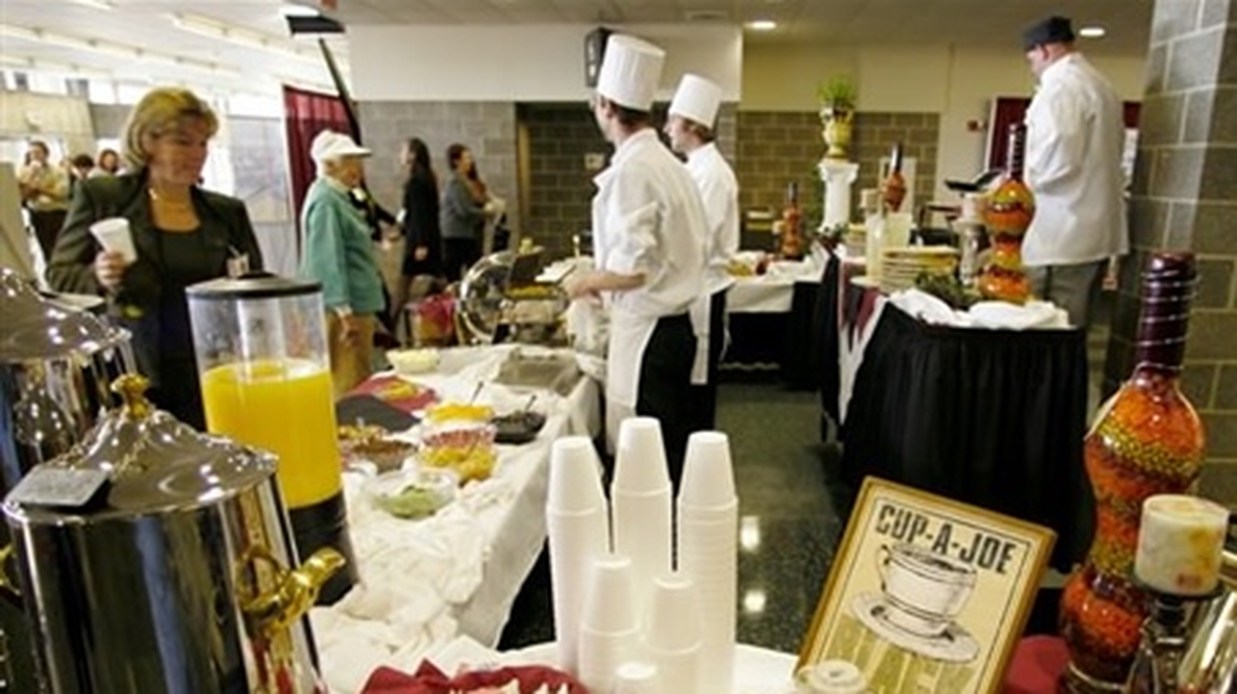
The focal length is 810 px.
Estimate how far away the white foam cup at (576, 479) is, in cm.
72.9
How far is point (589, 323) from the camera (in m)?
2.54
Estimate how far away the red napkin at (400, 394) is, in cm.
208.8
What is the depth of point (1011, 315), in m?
1.97
